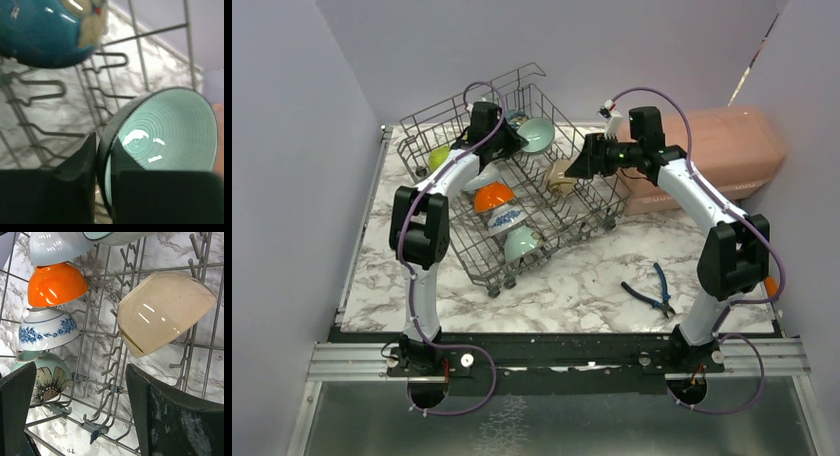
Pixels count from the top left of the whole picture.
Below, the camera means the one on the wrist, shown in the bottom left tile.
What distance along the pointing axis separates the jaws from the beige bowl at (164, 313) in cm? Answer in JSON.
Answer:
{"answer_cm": 5.7}
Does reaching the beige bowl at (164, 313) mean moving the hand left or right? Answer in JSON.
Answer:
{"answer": "right"}
